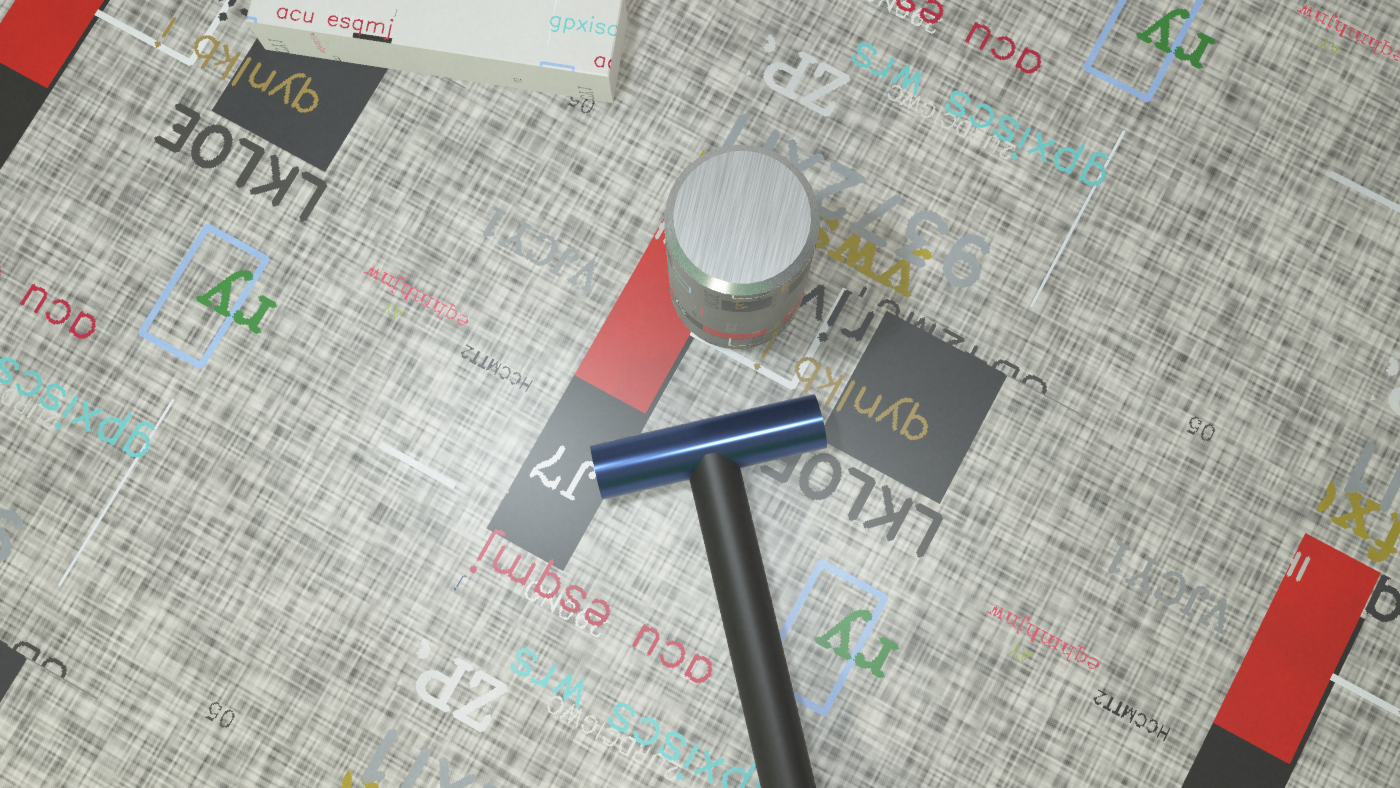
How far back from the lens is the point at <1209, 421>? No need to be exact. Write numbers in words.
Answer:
Eighty centimetres
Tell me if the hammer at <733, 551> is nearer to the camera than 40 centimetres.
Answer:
No
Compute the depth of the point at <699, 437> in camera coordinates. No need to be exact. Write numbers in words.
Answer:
Seventy-seven centimetres
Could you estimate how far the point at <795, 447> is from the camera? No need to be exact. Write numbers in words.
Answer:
Seventy-eight centimetres
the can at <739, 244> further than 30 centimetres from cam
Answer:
Yes
